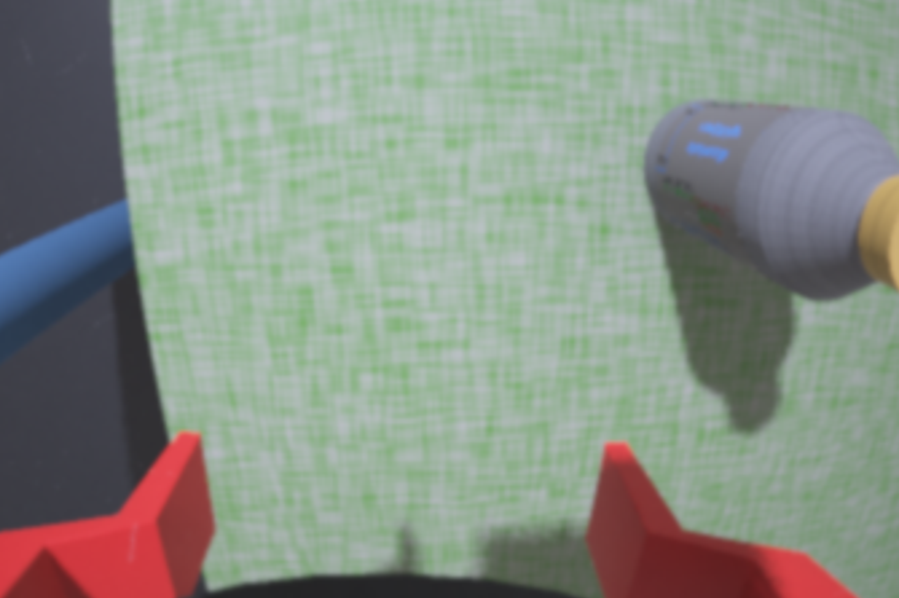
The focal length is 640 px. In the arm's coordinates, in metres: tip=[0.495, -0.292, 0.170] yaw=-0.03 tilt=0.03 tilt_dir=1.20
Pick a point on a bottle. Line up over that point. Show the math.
Bottle: at (803, 199)
Spot straight below the gripper: (403, 255)
Gap right in the picture: about 0.109 m
Gap up in the picture: about 0.047 m
Picture right, in the arm's axes = (cos(yaw), sin(yaw)) = (cos(-0.03), sin(-0.03)) = (1.000, -0.030)
Picture up, in the arm's axes = (-sin(yaw), cos(yaw)) = (0.030, 1.000)
Move = gap right * picture right + gap up * picture up = 0.109 * (1.000, -0.030) + 0.047 * (0.030, 1.000) = (0.110, 0.044) m
Target = tip + move = (0.495, -0.292) + (0.110, 0.044) = (0.605, -0.248) m
Length of the move = sqrt(0.110^2 + 0.044^2) = 0.118 m
Lined up before the move (within 0.02 m)? 0.118 >= 0.02, so no
